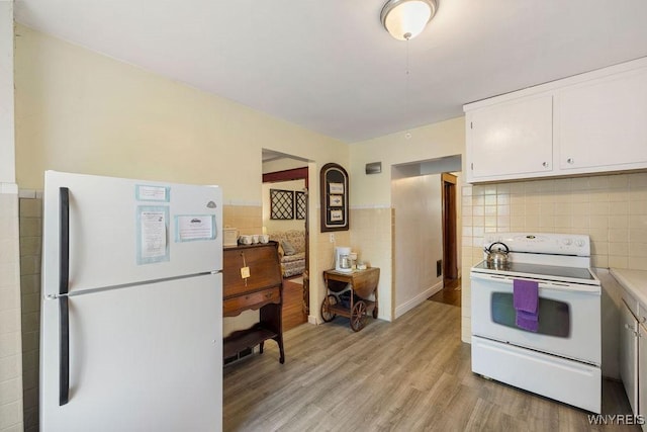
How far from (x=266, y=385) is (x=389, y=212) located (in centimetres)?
228

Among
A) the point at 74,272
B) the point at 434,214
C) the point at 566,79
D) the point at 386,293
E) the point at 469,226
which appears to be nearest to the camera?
the point at 74,272

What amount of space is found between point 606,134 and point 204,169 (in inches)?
118

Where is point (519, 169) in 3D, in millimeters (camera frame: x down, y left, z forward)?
(-385, -1620, 2219)

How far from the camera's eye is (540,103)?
6.97 feet

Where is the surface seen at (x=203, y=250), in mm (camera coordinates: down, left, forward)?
(190, 662, 1480)

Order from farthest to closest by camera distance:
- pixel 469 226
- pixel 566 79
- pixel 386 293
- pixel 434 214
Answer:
pixel 434 214 → pixel 386 293 → pixel 469 226 → pixel 566 79

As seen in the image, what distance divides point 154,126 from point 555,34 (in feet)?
8.60

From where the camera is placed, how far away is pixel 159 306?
132 cm

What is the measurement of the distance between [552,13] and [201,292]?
7.73 ft

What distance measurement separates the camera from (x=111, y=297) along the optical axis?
1184 millimetres

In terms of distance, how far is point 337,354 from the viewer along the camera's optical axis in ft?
8.49

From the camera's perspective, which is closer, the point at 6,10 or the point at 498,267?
the point at 6,10

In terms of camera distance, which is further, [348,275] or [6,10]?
[348,275]

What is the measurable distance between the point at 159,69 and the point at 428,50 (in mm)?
1827

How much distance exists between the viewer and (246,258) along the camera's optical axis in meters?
2.19

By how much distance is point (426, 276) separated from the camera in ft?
14.0

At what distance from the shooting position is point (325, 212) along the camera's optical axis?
11.0 feet

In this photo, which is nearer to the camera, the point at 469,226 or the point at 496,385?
the point at 496,385

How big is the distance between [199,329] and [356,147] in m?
2.98

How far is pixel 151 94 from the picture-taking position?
6.33 feet

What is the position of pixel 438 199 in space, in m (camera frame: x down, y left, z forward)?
(-0.29, -2.04, 4.76)

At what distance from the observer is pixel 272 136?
9.07ft
